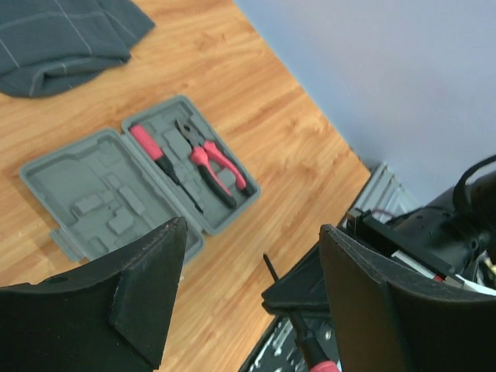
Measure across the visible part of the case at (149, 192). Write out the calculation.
True span ≈ 26.5 cm
Edges: (51, 236), (233, 155)
Span in the image = √((233 - 51)² + (236 - 155)²) = 199 px
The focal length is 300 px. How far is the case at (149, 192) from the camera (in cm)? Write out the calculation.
Depth = focal length · true span / span in the image = 300 · 26.5 / 199 = 39.9 cm
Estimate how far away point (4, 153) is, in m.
0.340
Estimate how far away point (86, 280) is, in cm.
7.1
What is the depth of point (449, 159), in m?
0.638
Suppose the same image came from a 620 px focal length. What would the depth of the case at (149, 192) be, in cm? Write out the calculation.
Depth = focal length · true span / span in the image = 620 · 26.5 / 199 = 82.6 cm
